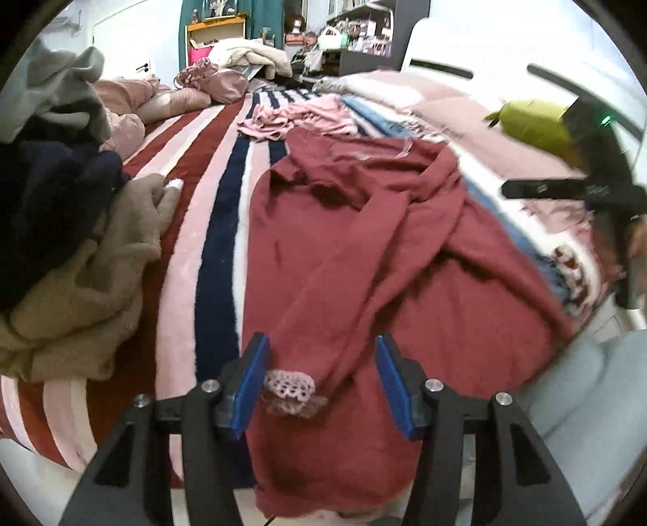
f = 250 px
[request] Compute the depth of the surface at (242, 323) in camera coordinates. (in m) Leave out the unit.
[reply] 0.166
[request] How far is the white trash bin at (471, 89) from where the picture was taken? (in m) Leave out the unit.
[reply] not in frame
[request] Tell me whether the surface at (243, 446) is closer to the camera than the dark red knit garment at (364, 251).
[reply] yes
